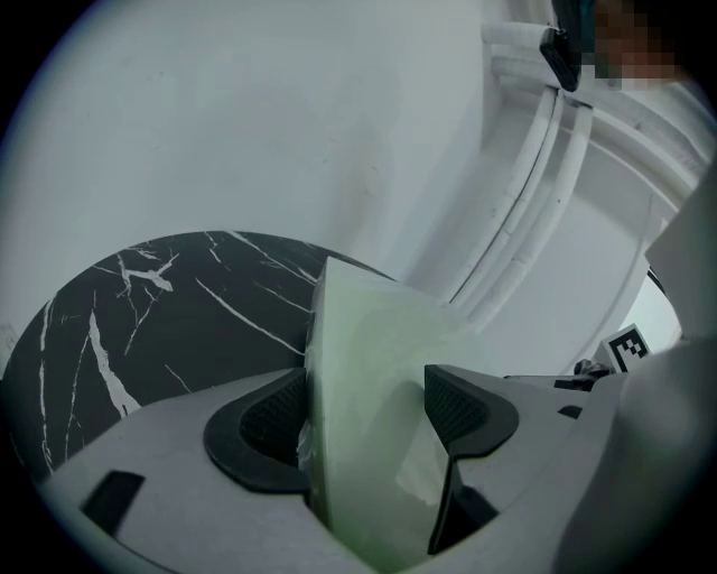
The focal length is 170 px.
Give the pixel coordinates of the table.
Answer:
(147, 326)

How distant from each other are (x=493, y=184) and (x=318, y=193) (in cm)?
92.1

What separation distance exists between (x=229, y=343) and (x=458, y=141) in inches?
40.34

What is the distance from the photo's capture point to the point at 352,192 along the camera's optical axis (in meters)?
0.467

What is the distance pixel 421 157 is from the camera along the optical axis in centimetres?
52.7

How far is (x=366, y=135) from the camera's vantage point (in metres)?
0.375

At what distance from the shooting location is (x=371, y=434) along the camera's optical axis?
0.068m

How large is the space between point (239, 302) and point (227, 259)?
108mm

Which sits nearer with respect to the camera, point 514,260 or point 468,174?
point 514,260

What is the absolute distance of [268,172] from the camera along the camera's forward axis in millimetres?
308

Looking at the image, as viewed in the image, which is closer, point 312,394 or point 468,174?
point 312,394

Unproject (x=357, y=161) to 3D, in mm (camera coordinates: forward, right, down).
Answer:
(416, -8, -352)

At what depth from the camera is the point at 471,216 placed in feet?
2.477

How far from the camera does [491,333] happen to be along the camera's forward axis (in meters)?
0.658

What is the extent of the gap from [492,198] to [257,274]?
1.028 m

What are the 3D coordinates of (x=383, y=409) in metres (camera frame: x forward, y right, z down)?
(0.080, 0.012, 0.067)

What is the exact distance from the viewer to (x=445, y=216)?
0.859 m

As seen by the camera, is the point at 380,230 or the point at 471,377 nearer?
the point at 471,377
